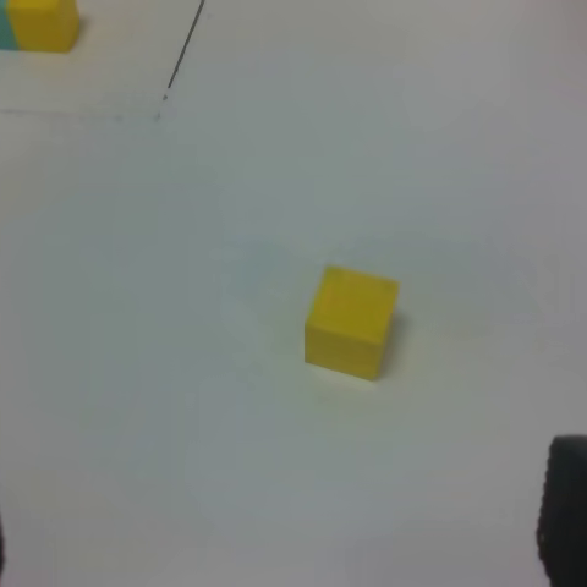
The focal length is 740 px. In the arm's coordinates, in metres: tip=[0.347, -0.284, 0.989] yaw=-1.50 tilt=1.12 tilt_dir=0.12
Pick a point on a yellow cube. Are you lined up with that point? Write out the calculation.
Yellow cube: pixel (351, 321)
Going straight down, the gripper lands: below the picture
Gap right in the picture ≈ 0.044 m
Gap up in the picture ≈ 0.177 m
Picture right, in the arm's axes = (cos(yaw), sin(yaw)) = (cos(-1.50), sin(-1.50)) = (0.071, -0.997)
Picture up, in the arm's axes = (-sin(yaw), cos(yaw)) = (0.997, 0.071)
Move = gap right × picture right + gap up × picture up = 0.044 × (0.071, -0.997) + 0.177 × (0.997, 0.071) = (0.180, -0.031) m
Goal = tip + move = (0.347, -0.284) + (0.180, -0.031) = (0.527, -0.315) m
Length of the move = √(0.180² + (-0.031)²) = 0.183 m
Lined up (within 0.02 m)? 0.183 ≥ 0.02, so no
